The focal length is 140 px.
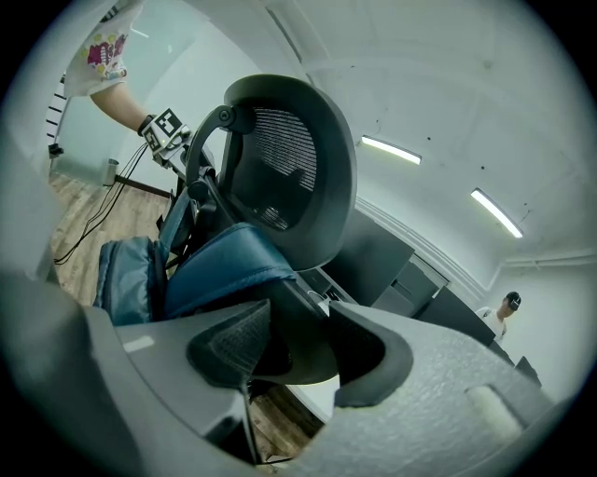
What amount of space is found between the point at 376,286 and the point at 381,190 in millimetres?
3284

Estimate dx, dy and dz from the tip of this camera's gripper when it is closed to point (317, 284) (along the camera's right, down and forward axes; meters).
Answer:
(0.098, 0.191, 0.563)

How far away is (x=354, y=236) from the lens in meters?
0.582

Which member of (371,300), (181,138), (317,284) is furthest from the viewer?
(317,284)

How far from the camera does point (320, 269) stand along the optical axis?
61.0 cm

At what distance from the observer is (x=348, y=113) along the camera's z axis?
7.877ft

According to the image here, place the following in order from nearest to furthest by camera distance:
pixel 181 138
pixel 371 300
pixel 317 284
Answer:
1. pixel 181 138
2. pixel 371 300
3. pixel 317 284

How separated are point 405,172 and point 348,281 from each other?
344.3 centimetres

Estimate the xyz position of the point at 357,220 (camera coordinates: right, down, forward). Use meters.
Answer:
(0.257, -0.065, 0.590)

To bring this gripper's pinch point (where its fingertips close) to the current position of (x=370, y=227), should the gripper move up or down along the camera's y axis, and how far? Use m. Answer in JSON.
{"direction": "up", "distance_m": 0.085}

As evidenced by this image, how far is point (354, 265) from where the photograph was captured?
559mm

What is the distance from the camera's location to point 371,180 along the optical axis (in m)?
3.139

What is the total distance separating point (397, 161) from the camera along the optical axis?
2.632 m

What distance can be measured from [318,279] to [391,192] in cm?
326.0

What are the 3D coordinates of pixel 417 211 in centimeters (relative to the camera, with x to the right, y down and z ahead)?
(259.0, -51.0, 253.4)

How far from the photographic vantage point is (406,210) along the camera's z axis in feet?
8.762

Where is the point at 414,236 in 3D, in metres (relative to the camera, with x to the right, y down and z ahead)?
(2.451, 0.021, 2.503)

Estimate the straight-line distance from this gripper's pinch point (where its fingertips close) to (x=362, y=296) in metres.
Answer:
0.504

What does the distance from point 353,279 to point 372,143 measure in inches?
106.82

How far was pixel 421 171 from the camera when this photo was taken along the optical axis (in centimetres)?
232.1

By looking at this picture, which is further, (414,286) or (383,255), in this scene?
(414,286)

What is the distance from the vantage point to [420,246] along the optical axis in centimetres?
247.5

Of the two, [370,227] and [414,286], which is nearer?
[370,227]

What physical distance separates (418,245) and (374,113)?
2.828 metres

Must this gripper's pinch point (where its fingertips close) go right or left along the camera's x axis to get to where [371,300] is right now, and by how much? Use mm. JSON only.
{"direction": "right", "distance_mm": 283}

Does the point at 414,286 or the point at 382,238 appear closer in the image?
the point at 382,238

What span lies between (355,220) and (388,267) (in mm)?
242
